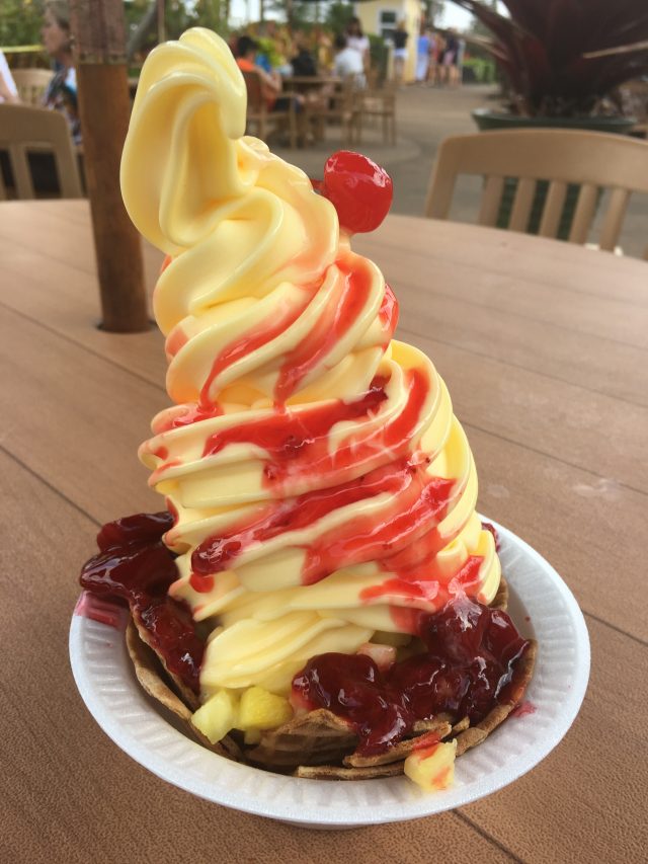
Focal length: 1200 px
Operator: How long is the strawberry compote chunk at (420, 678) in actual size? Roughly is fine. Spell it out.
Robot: seven centimetres
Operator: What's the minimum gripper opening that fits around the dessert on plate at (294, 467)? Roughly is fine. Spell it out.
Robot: eleven centimetres
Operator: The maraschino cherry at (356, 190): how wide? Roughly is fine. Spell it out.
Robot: two centimetres
